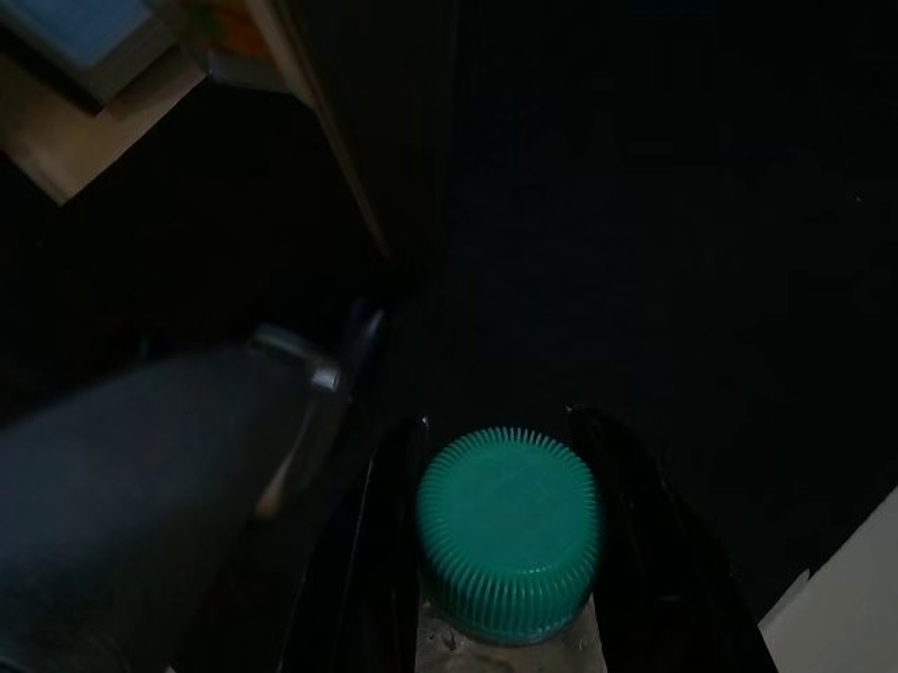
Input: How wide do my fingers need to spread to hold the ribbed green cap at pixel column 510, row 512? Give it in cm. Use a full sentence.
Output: The width across the ribbed green cap at pixel column 510, row 512 works out to 2.5cm.
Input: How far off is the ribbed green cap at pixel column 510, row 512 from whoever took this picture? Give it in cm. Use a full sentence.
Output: The distance between the lens and the ribbed green cap at pixel column 510, row 512 is 7.7cm.
